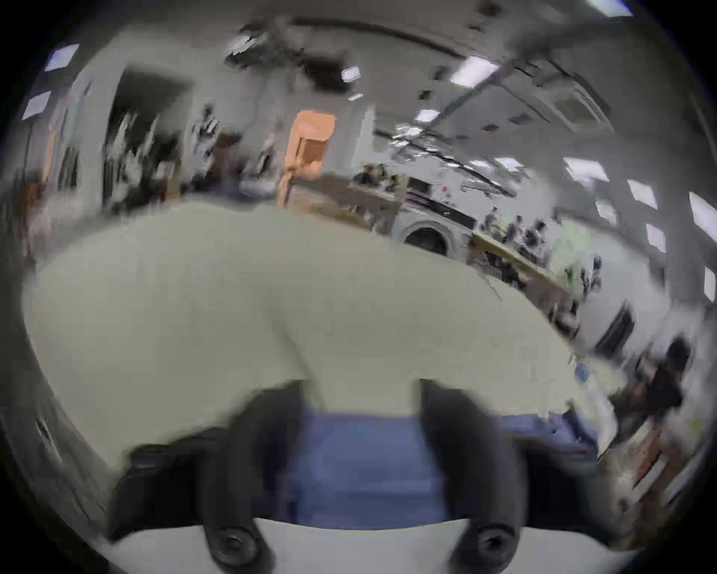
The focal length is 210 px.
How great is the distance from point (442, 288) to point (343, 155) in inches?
233.02

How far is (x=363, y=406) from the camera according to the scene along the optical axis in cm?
24.2

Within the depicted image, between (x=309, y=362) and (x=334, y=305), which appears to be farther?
(x=334, y=305)

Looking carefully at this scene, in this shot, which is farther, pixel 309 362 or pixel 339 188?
pixel 339 188

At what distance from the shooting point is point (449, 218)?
137.1 centimetres

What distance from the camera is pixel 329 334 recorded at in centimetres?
33.2

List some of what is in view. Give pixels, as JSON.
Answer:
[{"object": "blue shirt", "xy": [365, 465]}]

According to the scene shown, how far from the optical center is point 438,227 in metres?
1.404

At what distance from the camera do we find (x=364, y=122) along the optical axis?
478.8 cm

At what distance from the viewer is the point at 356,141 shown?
16.436 feet

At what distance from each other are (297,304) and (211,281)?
0.546 feet

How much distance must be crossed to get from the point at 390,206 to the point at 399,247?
2.211ft

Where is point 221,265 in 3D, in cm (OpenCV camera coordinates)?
(-27.9, -4.5, 37.5)

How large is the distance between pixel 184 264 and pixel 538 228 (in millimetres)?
5153

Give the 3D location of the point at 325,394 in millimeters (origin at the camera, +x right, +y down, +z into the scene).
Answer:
(-41, 131, 240)

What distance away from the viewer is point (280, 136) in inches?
190.27

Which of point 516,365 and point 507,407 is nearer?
point 507,407

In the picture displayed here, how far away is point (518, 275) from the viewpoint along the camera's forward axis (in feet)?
11.830
